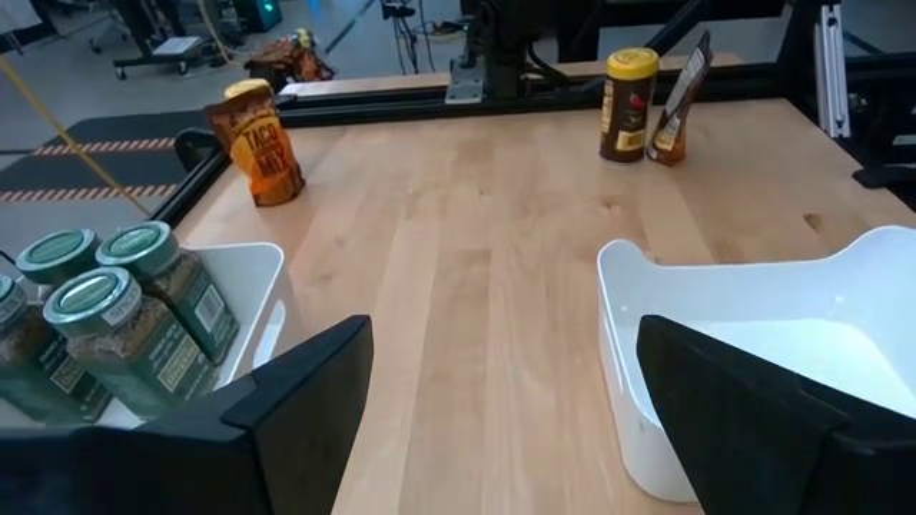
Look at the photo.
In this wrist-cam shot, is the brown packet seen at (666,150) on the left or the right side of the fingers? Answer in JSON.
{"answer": "right"}
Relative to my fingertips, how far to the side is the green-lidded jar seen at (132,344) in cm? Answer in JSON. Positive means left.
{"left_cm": 20.2}
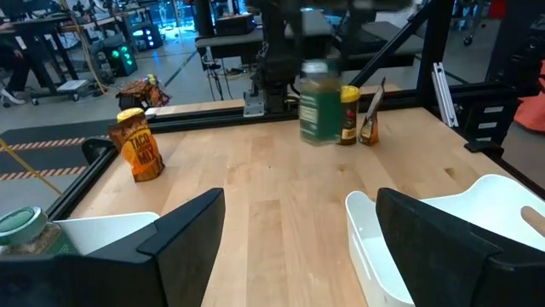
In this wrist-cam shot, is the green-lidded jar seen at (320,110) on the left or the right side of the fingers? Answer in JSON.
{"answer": "right"}
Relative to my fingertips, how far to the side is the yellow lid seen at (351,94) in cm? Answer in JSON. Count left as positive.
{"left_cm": -12.6}
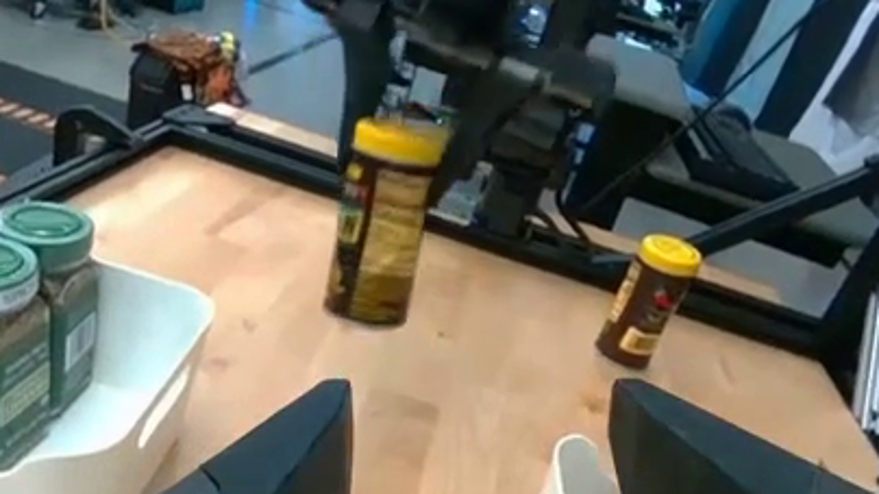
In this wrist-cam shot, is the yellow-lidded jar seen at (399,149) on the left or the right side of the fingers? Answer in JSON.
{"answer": "left"}
